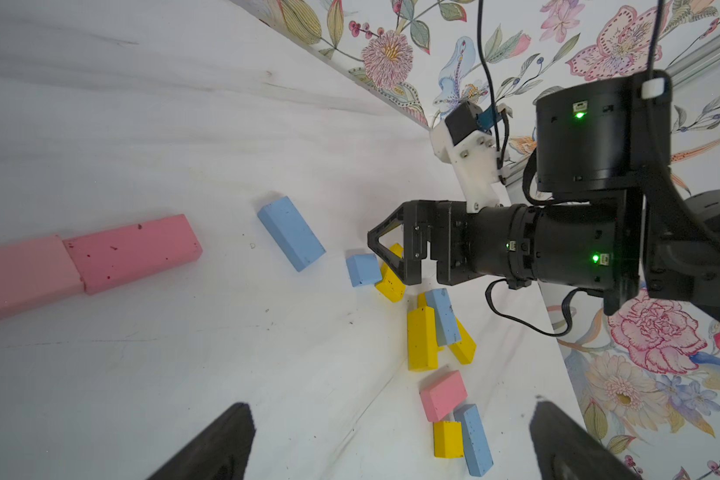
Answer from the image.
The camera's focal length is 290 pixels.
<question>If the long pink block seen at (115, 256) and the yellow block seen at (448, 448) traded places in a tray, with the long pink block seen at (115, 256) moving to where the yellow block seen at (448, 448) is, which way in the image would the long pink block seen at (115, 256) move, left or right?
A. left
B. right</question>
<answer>B</answer>
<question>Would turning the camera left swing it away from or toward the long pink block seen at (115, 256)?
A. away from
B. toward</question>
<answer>B</answer>
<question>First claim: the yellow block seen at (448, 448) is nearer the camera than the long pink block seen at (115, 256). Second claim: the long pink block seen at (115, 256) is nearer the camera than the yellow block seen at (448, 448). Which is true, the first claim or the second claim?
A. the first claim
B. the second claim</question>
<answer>B</answer>
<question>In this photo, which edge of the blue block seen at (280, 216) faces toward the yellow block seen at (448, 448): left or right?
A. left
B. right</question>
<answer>B</answer>
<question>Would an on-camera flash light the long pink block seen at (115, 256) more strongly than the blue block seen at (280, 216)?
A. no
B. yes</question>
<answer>B</answer>
